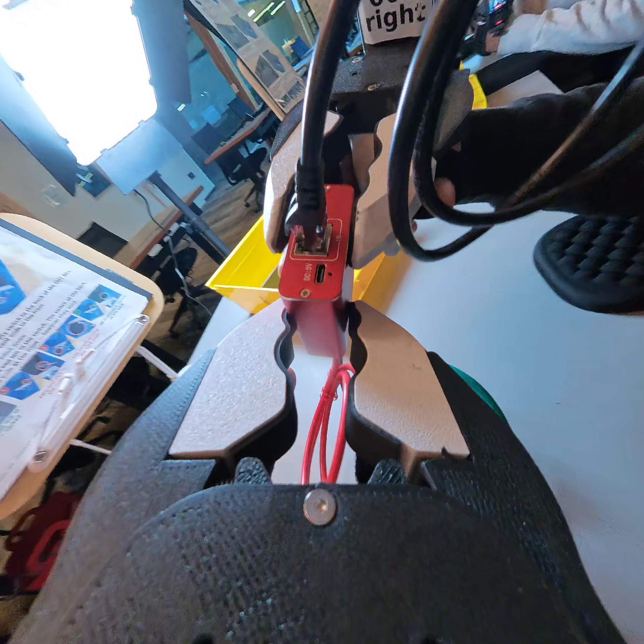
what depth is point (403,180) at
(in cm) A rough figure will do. ~8 centimetres
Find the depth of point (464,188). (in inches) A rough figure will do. ~8 inches
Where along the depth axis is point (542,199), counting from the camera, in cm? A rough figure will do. ~13 centimetres
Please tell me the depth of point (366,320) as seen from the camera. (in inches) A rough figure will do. ~4 inches
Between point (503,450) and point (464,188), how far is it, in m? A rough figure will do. ~0.21 metres
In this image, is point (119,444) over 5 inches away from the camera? No
